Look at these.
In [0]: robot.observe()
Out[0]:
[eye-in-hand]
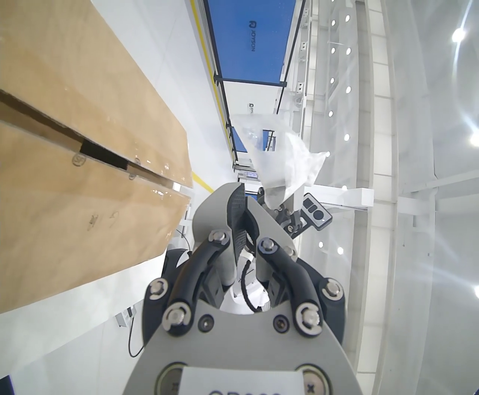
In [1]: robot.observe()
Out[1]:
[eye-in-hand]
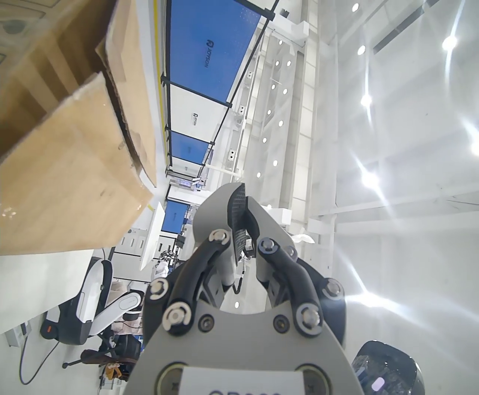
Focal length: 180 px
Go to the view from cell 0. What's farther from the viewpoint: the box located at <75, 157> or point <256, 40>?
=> Point <256, 40>
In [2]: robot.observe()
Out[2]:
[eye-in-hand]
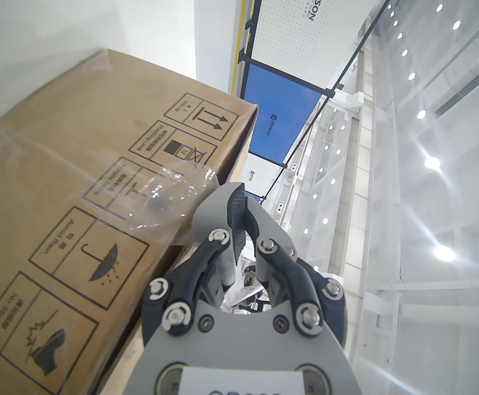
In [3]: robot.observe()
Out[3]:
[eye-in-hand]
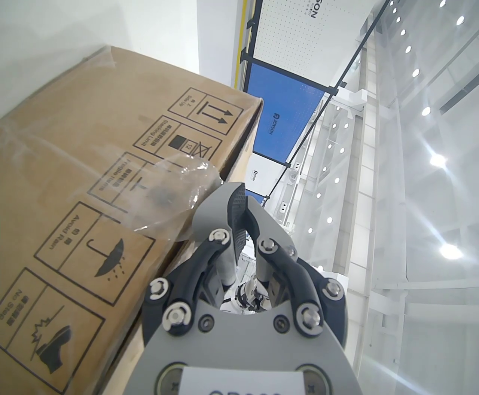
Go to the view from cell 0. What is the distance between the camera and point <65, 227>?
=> Roughly 12.3 cm
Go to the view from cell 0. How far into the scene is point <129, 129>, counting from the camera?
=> Roughly 16.9 cm
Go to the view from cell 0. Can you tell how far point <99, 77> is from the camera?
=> Roughly 13.4 cm
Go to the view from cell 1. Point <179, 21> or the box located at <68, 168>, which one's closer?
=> The box located at <68, 168>
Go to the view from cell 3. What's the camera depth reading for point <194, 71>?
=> Roughly 31.7 cm
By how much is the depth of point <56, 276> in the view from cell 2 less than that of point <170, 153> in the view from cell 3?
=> 3.7 cm
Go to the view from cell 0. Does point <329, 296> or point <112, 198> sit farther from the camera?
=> Point <112, 198>
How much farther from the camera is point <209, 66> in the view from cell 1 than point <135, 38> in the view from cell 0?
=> 122.8 cm
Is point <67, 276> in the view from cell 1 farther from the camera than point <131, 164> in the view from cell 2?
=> Yep
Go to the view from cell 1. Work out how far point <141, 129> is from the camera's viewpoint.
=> Roughly 24.2 cm
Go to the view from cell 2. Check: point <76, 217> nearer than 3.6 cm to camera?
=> Nope
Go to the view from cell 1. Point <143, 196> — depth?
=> Roughly 31.9 cm
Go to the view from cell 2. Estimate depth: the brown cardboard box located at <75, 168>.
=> Roughly 10.0 cm
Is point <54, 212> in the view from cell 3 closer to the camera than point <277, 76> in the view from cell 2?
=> Yep
